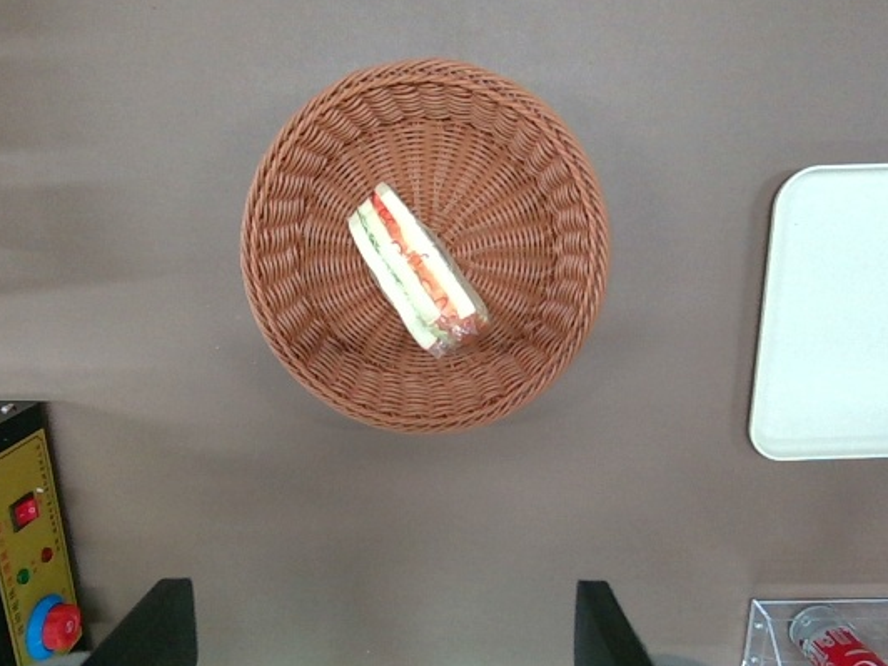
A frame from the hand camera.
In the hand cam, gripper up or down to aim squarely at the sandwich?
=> Up
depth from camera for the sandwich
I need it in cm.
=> About 48 cm
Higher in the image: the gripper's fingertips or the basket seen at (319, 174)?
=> The basket seen at (319, 174)
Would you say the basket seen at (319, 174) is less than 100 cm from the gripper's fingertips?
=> Yes
